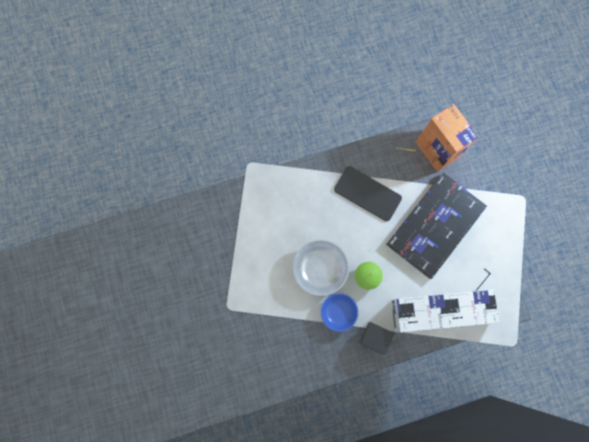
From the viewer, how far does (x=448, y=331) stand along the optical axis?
141.3 cm

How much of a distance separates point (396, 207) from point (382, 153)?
0.140 meters

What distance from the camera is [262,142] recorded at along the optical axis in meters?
2.125

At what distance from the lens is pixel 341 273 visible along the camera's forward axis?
1.421 metres

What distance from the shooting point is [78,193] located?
82.20 inches

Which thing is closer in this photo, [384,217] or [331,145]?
[384,217]

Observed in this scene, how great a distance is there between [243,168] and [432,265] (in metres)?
0.896

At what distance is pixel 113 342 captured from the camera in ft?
4.614

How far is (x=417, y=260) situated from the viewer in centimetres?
141.9

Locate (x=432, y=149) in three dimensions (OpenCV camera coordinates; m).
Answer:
(0.321, -0.166, 1.429)

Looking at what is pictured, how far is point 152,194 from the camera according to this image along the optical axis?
208.9 cm

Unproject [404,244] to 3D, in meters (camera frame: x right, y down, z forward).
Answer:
(0.256, 0.055, 1.425)

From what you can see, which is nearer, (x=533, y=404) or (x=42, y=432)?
(x=42, y=432)

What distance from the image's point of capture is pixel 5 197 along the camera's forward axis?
2.084 metres

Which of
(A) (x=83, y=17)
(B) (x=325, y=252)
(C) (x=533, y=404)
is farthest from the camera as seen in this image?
(A) (x=83, y=17)

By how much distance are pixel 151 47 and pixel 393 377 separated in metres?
1.411

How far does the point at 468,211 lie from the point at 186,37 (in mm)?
1265
